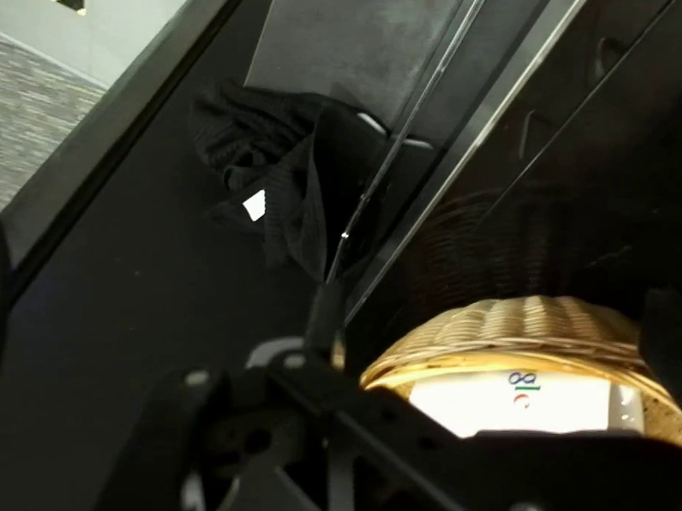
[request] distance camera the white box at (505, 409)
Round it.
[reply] 32cm
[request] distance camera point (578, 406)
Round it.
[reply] 28cm
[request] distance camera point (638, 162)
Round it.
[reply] 24cm
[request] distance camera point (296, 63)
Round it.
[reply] 64cm
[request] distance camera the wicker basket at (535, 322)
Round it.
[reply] 30cm
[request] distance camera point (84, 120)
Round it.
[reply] 76cm
